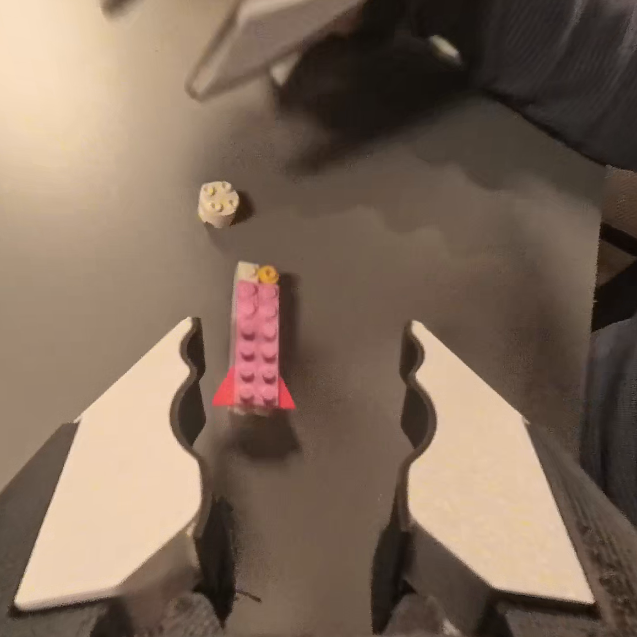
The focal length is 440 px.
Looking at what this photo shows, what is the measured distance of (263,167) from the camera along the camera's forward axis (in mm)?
216

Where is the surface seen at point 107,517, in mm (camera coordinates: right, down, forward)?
(-34, 32, 68)

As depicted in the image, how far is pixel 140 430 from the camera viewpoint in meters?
0.086

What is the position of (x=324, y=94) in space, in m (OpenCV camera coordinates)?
(0.002, -0.114, 0.247)

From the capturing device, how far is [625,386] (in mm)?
253

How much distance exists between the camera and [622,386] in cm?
25.5

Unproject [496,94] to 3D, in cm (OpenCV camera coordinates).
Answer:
(10.8, -13.4, 29.3)

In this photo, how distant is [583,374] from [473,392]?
173 millimetres

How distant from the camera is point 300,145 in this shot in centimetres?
22.8

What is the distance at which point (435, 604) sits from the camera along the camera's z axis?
0.066m

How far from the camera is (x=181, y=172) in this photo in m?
0.200

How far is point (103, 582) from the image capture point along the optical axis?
58 mm

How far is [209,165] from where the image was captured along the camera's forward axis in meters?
0.206
